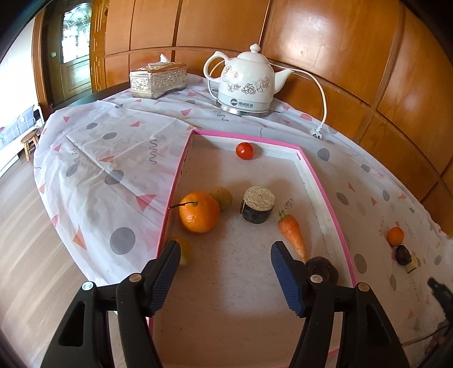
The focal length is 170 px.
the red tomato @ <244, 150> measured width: 0.03 m.
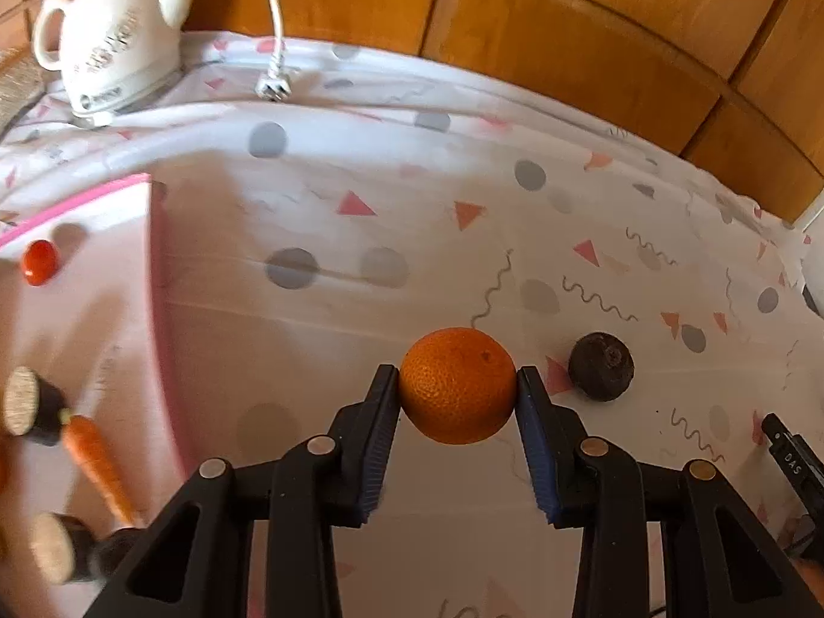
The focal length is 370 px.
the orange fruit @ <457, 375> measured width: 0.03 m.
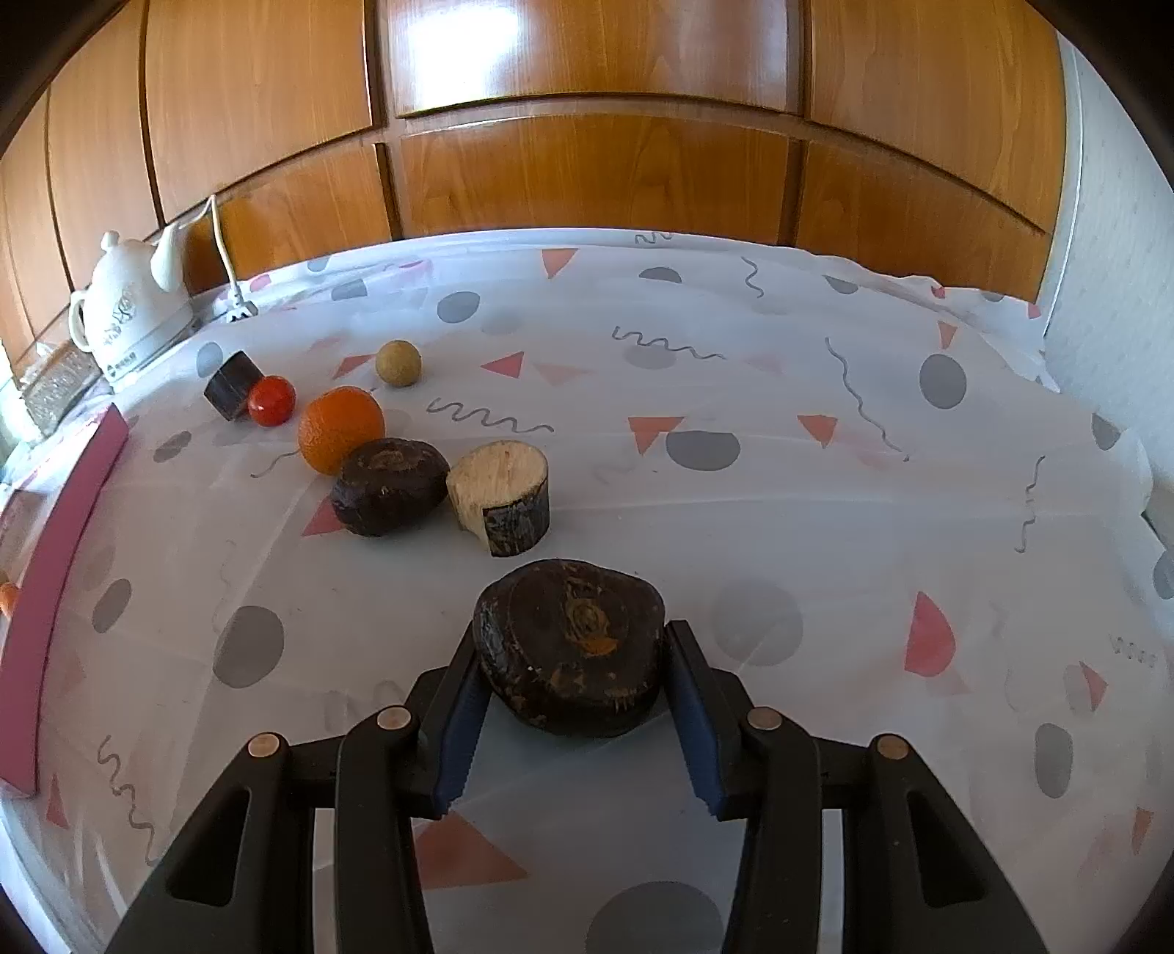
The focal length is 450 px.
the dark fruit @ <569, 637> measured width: 0.04 m.
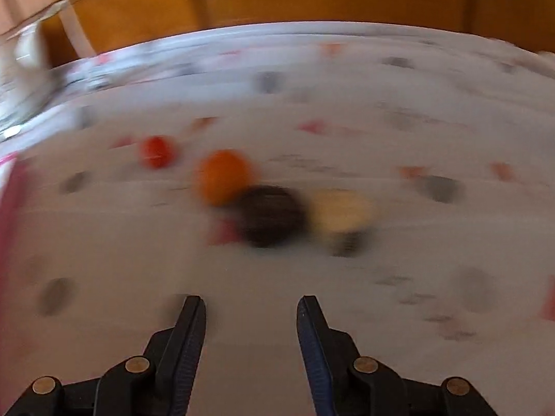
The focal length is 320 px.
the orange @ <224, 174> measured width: 0.04 m.
